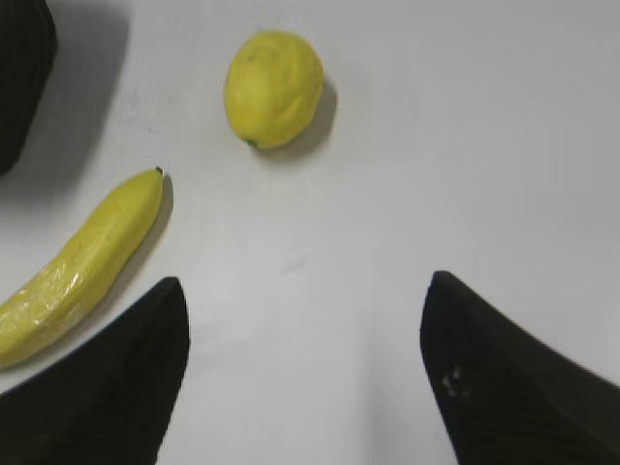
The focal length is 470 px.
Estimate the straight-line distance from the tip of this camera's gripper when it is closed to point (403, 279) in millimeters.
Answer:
157

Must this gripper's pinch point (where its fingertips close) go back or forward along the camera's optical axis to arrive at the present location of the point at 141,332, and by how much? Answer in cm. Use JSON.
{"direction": "back", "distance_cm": 3.0}

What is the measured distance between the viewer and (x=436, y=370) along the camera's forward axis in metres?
0.111

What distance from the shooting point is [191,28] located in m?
0.329

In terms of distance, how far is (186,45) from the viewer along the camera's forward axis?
0.326 m

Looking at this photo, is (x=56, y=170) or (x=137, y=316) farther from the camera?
(x=56, y=170)

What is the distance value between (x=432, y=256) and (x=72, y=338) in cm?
21.4

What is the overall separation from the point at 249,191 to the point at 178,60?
108mm

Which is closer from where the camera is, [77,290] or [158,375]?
[158,375]

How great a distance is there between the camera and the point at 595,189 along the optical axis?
0.887 feet

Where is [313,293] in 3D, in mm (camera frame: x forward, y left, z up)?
(272, -1, -45)

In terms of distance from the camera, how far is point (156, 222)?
0.962 ft

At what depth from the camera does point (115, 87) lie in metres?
0.322

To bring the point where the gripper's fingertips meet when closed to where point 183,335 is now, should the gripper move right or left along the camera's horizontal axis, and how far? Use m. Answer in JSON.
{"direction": "left", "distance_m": 0.030}

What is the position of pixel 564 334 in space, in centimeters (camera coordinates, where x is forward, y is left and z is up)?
(25.2, -13.3, -6.3)

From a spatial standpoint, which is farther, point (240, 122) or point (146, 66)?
point (146, 66)

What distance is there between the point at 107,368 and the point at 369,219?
0.213m

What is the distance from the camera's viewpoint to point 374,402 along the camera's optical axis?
253 mm

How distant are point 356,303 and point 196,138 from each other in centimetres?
14.5

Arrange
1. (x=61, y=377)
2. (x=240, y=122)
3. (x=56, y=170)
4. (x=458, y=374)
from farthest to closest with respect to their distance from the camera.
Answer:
(x=56, y=170)
(x=240, y=122)
(x=458, y=374)
(x=61, y=377)

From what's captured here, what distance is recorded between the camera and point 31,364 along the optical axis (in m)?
0.278

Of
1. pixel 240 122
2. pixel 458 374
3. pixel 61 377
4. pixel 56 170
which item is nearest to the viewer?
pixel 61 377

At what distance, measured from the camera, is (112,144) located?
31.1cm

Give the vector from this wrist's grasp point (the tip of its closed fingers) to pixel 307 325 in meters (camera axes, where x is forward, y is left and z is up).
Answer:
(0.146, 0.001, -0.037)

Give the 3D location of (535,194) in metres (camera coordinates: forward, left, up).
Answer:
(0.273, -0.127, 0.012)

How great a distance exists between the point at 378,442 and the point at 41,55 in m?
0.319

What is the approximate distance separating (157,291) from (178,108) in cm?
22.8
